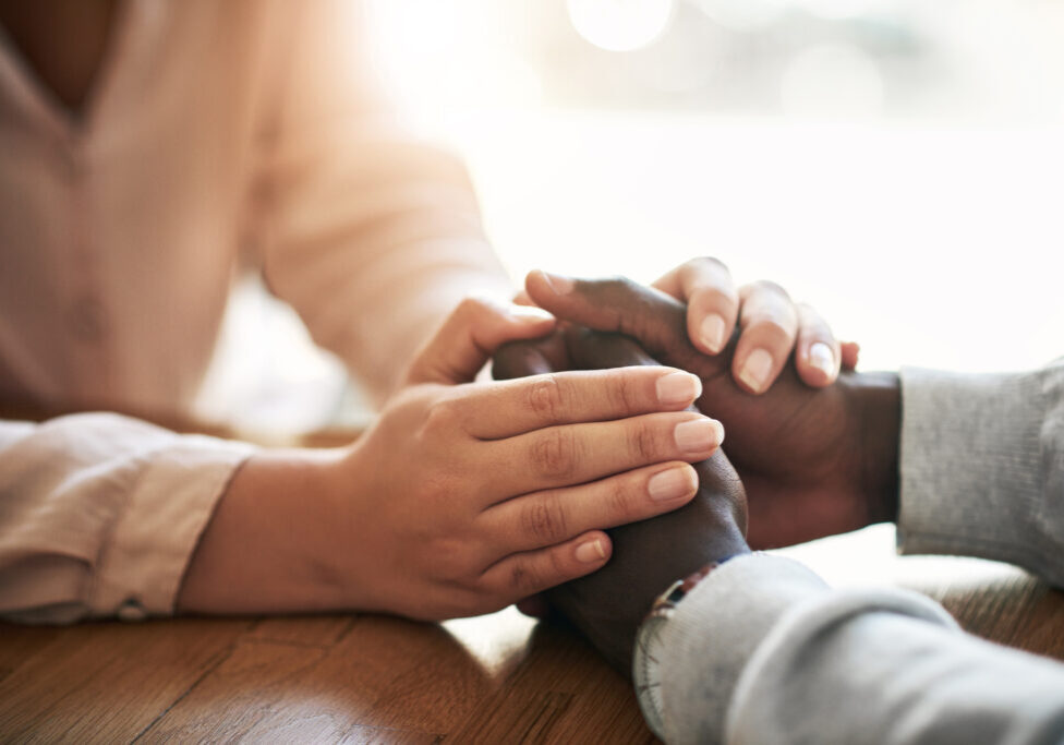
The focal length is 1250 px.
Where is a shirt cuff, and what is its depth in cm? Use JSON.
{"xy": [162, 527], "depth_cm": 43.9}
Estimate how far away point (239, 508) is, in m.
0.45
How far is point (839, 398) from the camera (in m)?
0.47
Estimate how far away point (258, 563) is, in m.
0.44
